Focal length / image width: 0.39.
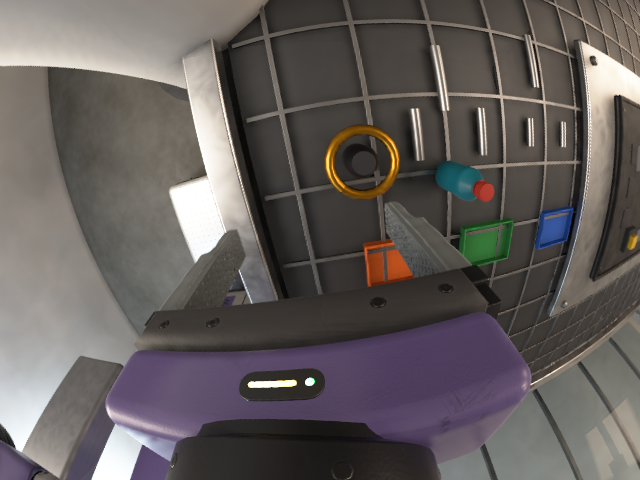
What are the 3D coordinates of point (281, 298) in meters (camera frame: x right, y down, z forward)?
(-0.080, 0.121, 0.508)

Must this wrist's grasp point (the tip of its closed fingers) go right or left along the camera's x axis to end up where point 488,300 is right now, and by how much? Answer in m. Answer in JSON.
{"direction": "right", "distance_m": 0.063}

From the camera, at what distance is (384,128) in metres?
0.390

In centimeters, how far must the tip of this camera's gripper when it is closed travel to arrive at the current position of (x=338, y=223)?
28.1

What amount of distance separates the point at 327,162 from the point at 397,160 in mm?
104

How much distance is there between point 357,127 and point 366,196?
0.104m

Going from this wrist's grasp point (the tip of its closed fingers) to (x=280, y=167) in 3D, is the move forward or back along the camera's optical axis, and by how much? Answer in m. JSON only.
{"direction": "forward", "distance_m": 0.232}

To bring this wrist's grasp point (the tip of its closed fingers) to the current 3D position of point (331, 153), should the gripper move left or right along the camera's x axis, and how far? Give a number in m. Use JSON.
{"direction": "right", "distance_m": 0.022}

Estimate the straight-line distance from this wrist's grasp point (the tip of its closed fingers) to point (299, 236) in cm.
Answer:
29.0

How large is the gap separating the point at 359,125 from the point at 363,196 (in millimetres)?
106

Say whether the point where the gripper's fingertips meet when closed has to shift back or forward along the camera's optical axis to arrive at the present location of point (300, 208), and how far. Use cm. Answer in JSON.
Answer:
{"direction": "forward", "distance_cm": 25.5}

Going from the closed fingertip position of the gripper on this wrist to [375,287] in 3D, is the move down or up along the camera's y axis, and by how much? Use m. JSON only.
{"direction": "down", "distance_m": 0.021}

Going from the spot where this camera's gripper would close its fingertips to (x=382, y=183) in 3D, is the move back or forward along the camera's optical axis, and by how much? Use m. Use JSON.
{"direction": "forward", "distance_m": 0.181}

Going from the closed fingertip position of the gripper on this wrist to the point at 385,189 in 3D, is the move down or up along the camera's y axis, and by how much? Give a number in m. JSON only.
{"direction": "up", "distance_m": 0.070}

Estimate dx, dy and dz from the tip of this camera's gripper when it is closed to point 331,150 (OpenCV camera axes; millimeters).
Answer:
(22, -120, 157)

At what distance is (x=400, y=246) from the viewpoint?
150mm

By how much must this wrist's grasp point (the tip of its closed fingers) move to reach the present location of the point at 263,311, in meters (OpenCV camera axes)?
(-0.011, 0.029, -0.113)

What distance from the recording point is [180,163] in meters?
1.142

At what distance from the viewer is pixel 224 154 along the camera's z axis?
0.362 metres

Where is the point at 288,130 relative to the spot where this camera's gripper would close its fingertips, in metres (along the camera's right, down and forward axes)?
(-0.046, -0.175, 0.206)
